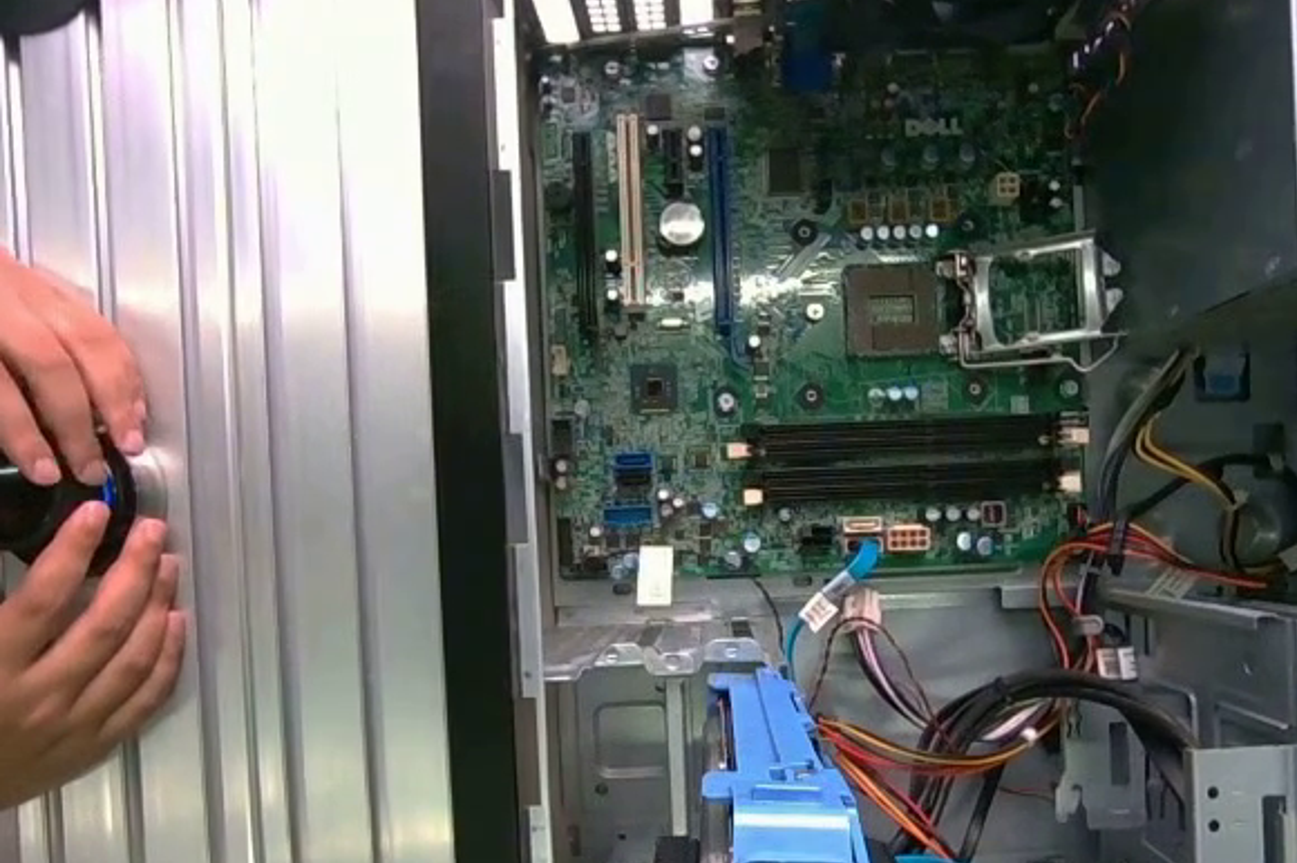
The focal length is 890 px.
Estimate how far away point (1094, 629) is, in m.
0.37
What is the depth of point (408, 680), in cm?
42.3
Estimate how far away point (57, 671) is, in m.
0.38
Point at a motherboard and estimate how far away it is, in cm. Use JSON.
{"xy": [768, 405], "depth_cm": 40.3}
